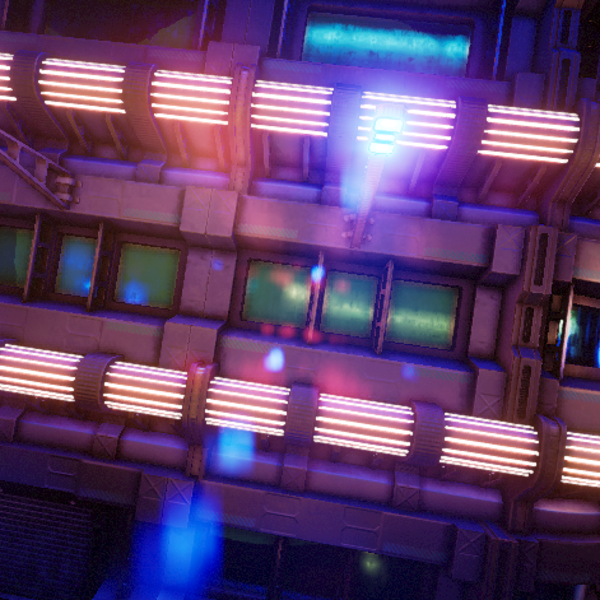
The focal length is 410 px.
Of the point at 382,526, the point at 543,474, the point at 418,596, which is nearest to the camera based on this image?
the point at 543,474

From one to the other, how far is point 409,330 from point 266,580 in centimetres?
507

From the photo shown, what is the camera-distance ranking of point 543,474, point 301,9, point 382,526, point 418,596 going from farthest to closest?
1. point 301,9
2. point 418,596
3. point 382,526
4. point 543,474

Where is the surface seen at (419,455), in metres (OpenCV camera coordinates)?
(1.72, 2.24, 5.79)

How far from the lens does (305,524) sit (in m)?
6.38

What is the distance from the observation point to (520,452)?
5.75 m

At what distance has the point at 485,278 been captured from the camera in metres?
6.59

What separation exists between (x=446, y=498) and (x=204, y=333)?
15.6 ft

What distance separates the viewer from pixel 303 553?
7.04 m

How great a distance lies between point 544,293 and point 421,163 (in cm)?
273

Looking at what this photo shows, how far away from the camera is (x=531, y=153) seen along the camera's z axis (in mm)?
6184

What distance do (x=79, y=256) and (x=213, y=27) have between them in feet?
15.9

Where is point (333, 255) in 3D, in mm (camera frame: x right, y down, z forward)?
(563, -743, 6955)

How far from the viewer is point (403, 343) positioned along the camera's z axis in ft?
23.3

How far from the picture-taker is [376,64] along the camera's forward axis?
755 centimetres

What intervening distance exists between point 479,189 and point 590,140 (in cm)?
158

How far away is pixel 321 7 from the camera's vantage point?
7.55 meters

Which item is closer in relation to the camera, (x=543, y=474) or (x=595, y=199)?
(x=543, y=474)

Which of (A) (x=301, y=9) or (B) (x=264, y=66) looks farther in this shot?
(A) (x=301, y=9)

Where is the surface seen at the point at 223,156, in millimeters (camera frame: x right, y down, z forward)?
(-1300, -2434, 7008)

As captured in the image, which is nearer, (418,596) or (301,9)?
(418,596)

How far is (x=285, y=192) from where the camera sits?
7059 mm

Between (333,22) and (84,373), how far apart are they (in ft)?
24.6
